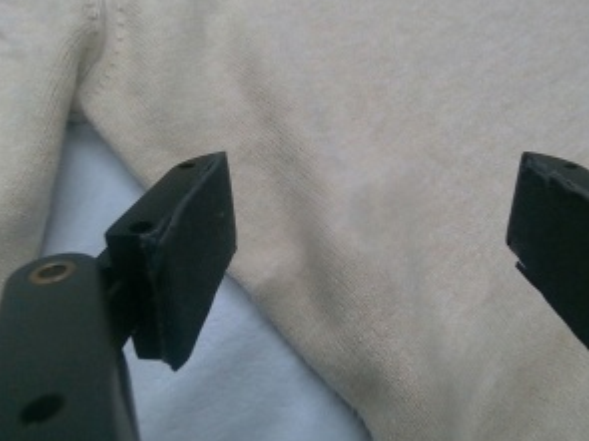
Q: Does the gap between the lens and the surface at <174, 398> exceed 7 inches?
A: No
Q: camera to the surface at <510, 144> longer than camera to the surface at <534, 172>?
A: Yes
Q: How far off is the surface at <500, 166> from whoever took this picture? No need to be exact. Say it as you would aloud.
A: Six inches
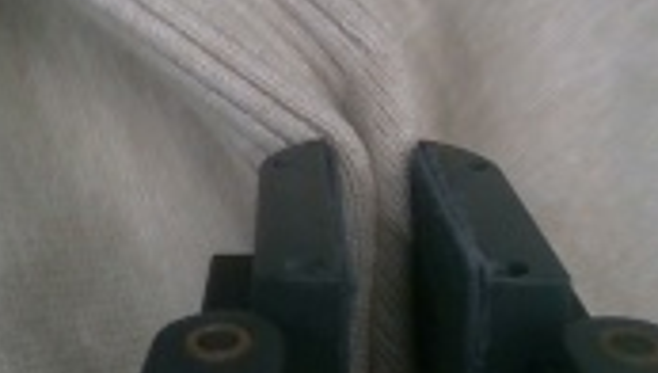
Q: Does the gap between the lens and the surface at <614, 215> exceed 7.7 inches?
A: No
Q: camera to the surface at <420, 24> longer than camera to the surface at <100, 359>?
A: Yes
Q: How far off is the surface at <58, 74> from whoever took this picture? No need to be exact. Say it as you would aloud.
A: Four inches
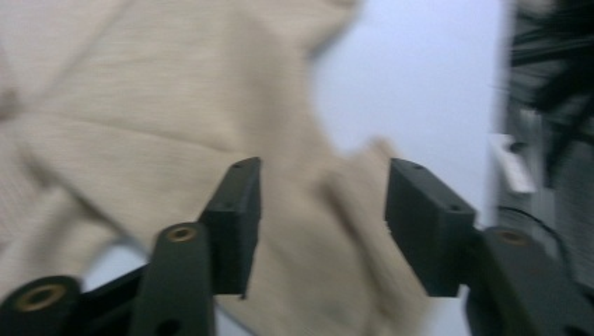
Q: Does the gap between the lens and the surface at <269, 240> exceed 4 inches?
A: Yes
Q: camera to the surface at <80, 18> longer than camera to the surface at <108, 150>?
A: Yes
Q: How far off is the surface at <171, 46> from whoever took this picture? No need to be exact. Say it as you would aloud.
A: Eight inches
